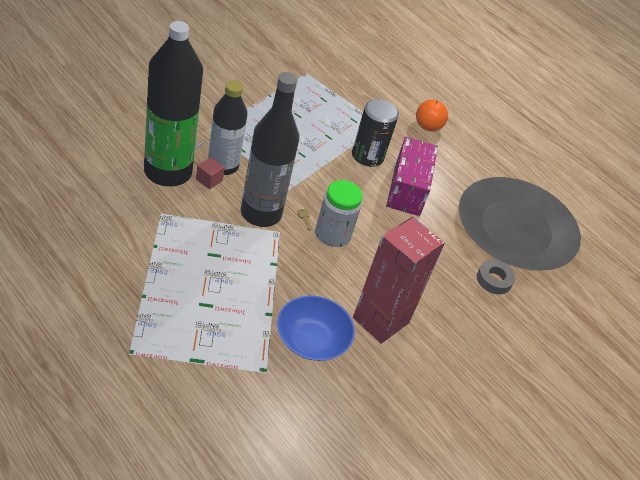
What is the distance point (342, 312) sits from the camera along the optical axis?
1382mm

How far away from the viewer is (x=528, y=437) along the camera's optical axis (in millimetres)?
1323

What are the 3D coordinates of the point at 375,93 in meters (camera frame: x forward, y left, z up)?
(1.833, -0.119, 0.314)

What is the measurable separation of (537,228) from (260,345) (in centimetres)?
61.9

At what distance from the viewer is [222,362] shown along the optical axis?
4.297ft

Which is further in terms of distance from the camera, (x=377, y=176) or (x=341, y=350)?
(x=377, y=176)

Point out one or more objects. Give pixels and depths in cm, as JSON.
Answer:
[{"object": "block", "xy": [210, 173], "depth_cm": 152.8}, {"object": "bowl", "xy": [315, 328], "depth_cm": 138.1}]

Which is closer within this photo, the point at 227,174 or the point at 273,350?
the point at 273,350

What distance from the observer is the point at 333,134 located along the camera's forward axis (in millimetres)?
1717

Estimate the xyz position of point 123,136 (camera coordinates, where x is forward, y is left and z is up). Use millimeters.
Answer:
(1600, 368, 194)

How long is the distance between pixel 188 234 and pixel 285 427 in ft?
1.302

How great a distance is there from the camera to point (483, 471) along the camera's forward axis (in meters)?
1.269

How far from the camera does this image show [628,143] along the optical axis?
188.4 centimetres

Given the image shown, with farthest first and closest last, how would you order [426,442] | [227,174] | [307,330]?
[227,174] → [307,330] → [426,442]

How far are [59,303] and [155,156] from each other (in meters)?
0.316

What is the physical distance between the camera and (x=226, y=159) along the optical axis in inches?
61.12

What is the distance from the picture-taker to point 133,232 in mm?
1449

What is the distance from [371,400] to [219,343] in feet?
0.826
